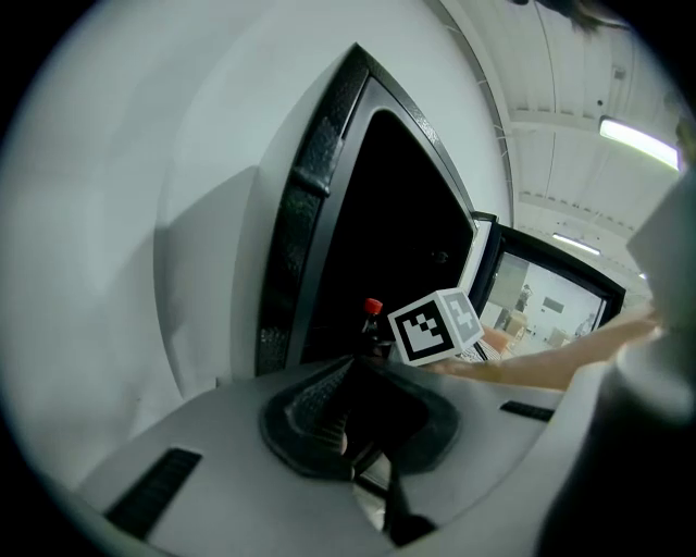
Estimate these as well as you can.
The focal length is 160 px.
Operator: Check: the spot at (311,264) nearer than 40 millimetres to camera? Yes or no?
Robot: no
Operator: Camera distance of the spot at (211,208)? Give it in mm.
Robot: about 285 millimetres
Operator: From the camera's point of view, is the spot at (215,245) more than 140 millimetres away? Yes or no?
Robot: yes
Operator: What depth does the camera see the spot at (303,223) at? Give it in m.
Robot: about 0.085 metres
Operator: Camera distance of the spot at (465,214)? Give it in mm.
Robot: about 229 millimetres
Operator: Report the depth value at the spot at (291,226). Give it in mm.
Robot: about 83 millimetres
